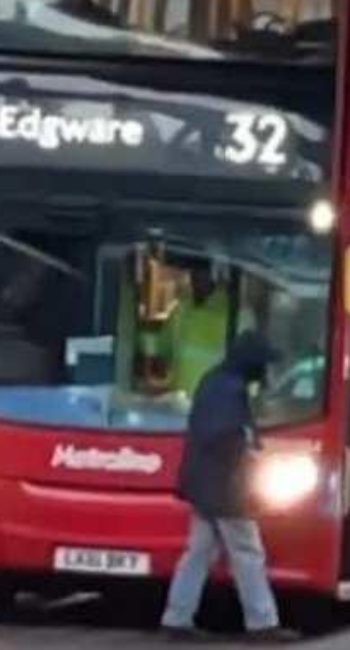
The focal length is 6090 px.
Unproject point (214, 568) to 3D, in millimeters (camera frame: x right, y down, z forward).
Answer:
(218, 1357, 33844)

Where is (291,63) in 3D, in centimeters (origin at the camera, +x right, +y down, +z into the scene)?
(64, -143, 3336)

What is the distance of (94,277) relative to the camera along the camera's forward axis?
3376 centimetres

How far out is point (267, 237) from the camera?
33.3 meters

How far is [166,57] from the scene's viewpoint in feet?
110

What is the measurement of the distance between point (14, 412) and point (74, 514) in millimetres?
664

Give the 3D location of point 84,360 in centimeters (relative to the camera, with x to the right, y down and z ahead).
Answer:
(-50, 20, 3376)

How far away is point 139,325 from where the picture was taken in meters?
33.8

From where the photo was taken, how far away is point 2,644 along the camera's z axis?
33.5 metres

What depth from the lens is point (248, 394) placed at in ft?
108

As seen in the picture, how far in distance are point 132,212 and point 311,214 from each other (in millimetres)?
1083

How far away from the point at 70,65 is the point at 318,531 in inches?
117

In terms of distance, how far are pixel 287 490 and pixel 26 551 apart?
1547mm

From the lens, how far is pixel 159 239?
3363cm

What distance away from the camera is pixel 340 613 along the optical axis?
36014mm

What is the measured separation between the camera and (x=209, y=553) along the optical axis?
32.9 m

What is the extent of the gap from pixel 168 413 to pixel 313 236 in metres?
1.39

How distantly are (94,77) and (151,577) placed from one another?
9.28ft
